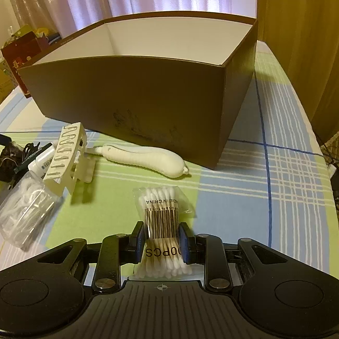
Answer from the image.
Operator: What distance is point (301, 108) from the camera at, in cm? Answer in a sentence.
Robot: In this image, the depth of point (301, 108) is roughly 25.9 cm.
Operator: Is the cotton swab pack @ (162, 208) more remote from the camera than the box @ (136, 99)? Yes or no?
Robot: no
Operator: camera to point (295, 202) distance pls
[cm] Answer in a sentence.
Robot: The distance from the camera to point (295, 202) is 17.2 cm.
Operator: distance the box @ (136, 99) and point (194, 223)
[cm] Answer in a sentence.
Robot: The distance separating the box @ (136, 99) and point (194, 223) is roughly 12.8 cm.
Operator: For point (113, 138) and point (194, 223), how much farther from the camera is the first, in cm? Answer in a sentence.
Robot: The depth gap between point (194, 223) and the farther point (113, 138) is 8.0 cm.
